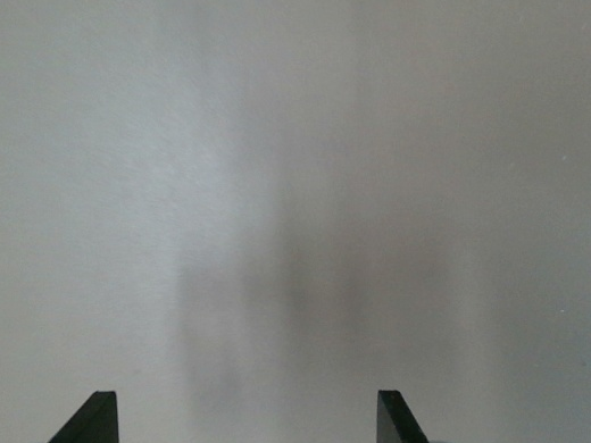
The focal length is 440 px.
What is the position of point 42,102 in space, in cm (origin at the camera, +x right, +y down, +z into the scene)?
(-15.6, -7.3, 26.6)

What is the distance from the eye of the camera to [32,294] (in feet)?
0.874

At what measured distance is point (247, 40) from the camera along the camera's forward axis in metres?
0.277

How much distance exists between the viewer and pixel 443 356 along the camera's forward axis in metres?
0.291

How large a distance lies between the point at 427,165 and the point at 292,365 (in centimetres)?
15.6

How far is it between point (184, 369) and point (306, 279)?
97 mm

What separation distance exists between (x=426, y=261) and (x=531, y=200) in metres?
0.081

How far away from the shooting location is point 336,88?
28.3cm

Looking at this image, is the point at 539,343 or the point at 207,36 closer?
the point at 207,36

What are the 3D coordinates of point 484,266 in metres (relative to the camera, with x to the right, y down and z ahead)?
(0.124, 0.030, 0.293)

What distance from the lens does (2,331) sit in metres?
0.265

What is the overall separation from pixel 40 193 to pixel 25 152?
0.088 ft

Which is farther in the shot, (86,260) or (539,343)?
(539,343)

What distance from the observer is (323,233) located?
28.3 centimetres

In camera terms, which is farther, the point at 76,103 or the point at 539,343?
the point at 539,343

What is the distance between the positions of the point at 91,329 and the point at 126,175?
100 mm

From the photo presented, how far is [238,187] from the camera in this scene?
0.278 m

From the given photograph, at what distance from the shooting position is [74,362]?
0.269 meters

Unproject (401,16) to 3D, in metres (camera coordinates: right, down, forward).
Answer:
(0.068, -0.131, 0.286)

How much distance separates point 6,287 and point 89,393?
84 mm

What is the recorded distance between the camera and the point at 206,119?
0.904 ft
